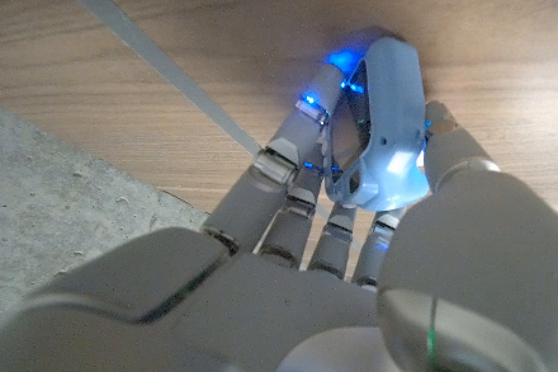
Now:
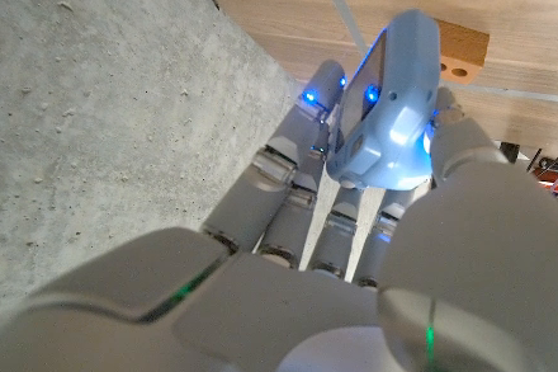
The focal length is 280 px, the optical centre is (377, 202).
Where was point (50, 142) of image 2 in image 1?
out of view
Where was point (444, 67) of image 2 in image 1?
hidden
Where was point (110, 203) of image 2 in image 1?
out of view
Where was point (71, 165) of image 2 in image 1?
out of view
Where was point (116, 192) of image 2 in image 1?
out of view
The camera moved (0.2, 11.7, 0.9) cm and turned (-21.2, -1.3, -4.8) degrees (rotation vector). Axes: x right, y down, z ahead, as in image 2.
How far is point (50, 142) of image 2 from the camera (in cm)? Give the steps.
In image 1: out of view, so can't triangulate
Estimated depth ≈ 30.4 cm
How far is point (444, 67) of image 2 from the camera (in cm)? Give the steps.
In image 1: hidden, so can't triangulate
Estimated depth ≈ 36.8 cm
